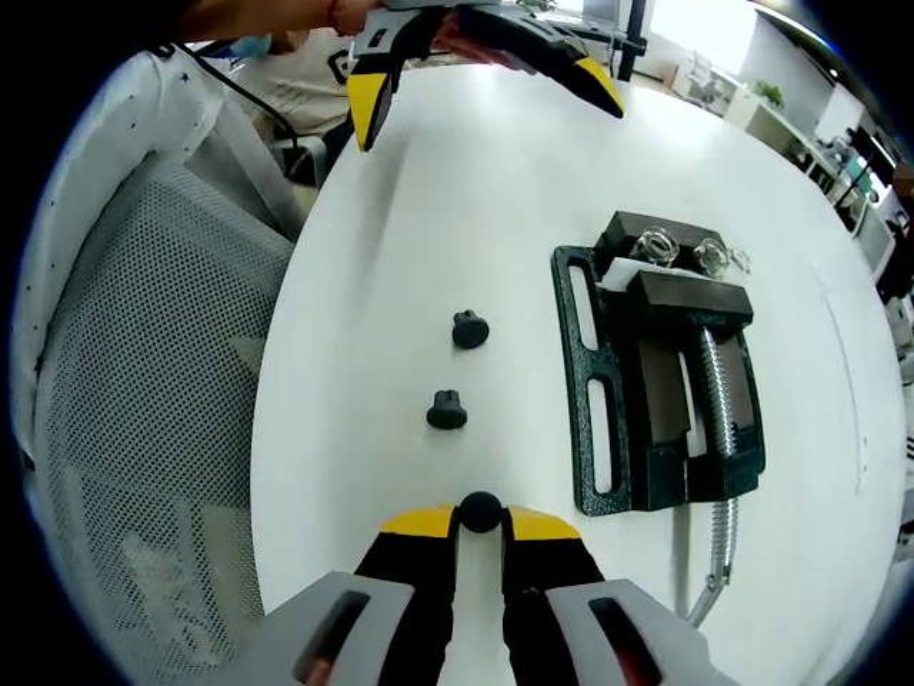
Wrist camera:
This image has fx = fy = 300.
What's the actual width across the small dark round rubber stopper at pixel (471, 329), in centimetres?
Something like 1.8 cm.

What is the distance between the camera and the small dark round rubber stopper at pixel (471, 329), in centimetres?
14.8 cm.

